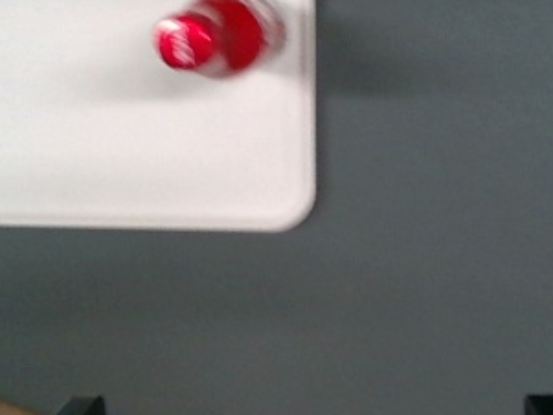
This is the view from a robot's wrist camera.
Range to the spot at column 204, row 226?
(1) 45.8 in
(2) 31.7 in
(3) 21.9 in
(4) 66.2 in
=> 3
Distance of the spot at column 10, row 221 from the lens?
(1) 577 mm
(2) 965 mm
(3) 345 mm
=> 1
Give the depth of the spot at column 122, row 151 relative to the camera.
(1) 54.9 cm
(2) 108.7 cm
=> 1
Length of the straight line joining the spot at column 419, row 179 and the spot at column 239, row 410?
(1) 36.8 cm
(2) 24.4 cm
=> 2
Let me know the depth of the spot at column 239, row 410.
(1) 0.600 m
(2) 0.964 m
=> 1
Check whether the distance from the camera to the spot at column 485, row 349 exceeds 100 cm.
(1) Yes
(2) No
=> 2
